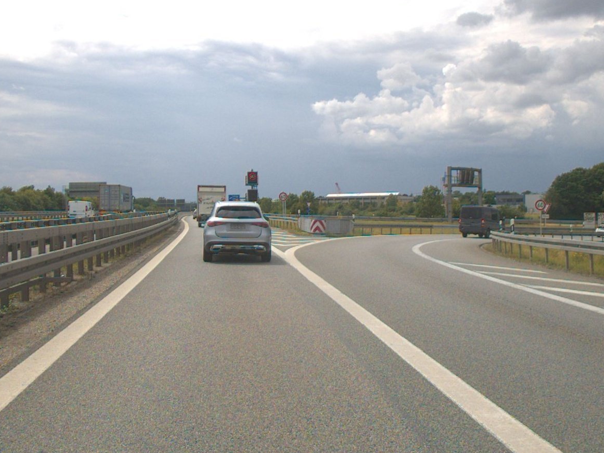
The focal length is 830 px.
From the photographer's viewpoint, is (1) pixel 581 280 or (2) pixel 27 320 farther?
(1) pixel 581 280

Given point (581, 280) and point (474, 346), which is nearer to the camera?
point (474, 346)

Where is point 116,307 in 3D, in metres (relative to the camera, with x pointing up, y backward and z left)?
(-1.16, -12.37, 2.78)

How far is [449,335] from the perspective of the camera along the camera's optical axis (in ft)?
33.2

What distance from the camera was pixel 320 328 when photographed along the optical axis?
35.0ft

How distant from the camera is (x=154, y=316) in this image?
37.5 feet

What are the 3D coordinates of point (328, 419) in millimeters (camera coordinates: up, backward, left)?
(-1319, -6060, -186)

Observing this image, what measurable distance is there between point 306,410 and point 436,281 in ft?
38.0

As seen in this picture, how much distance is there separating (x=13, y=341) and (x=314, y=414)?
16.0ft

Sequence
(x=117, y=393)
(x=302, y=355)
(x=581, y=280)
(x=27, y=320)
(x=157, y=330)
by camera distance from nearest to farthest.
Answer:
(x=117, y=393)
(x=302, y=355)
(x=157, y=330)
(x=27, y=320)
(x=581, y=280)

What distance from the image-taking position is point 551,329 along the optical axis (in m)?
10.8

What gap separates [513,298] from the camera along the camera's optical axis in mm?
14583

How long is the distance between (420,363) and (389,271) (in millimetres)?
11699

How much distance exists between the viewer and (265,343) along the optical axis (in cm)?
926

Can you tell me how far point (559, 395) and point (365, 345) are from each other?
2.68 metres

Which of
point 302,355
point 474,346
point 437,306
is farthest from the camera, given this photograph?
point 437,306

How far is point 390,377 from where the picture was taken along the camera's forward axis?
7616 mm

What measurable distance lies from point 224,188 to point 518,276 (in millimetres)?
45849

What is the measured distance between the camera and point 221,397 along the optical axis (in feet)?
22.0

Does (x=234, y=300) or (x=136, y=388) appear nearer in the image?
(x=136, y=388)

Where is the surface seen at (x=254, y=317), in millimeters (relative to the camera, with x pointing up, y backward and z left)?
(-1189, -11504, 653)

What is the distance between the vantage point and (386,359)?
8566 mm

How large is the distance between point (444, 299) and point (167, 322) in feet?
17.4
